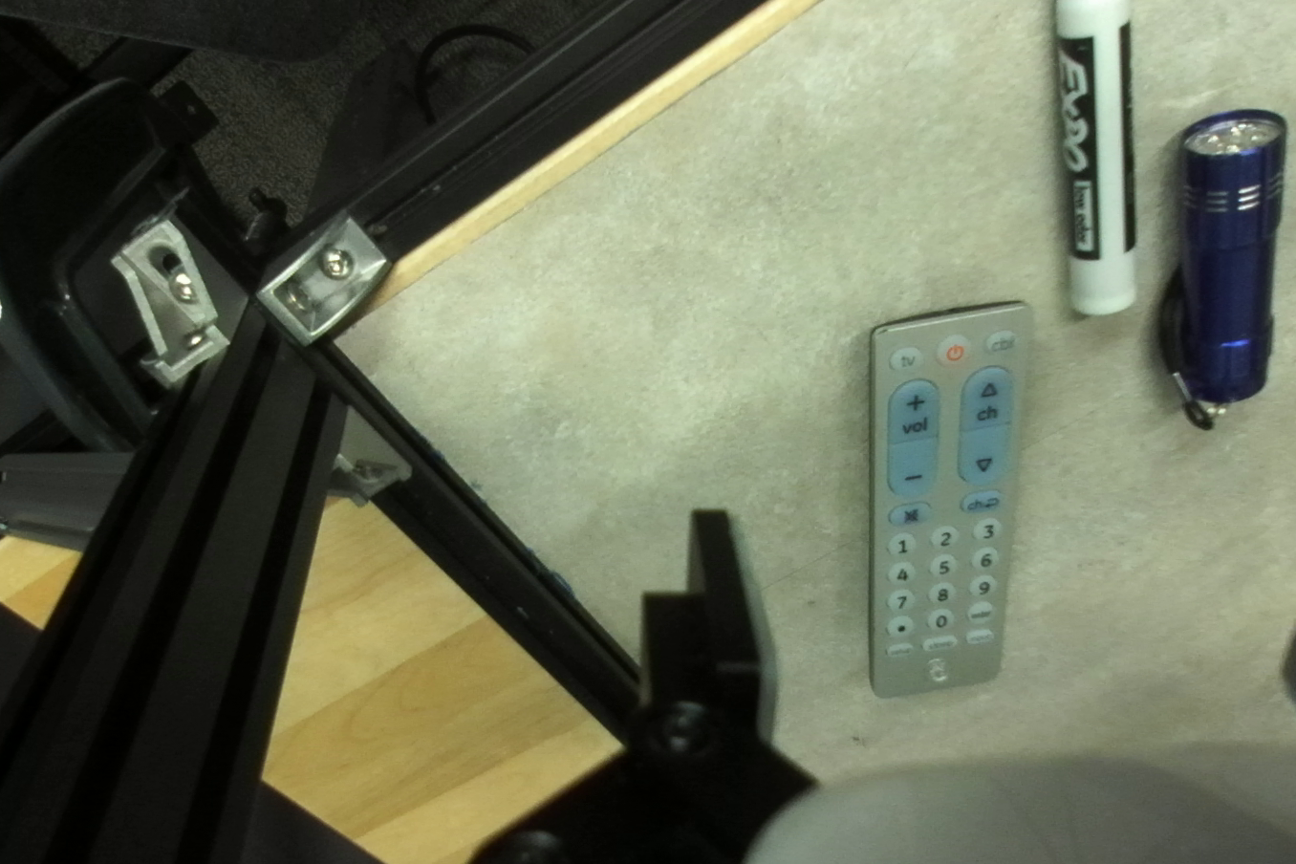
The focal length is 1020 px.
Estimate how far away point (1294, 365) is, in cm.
34.6
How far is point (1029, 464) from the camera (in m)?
0.361
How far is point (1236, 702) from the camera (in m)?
0.451
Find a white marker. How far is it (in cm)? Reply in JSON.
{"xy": [1108, 224], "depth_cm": 28.8}
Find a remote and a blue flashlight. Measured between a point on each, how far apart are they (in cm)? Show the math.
Remote: at (948, 356), depth ≈ 30.8 cm
Blue flashlight: at (1216, 310), depth ≈ 30.6 cm
Difference across the image ≈ 8.1 cm
Depth difference = 30.8 − 30.6 = 0.2 cm
Total distance = √(difference across the image² + depth difference²) = √(8.1² + 0.2²) = 8.1 cm
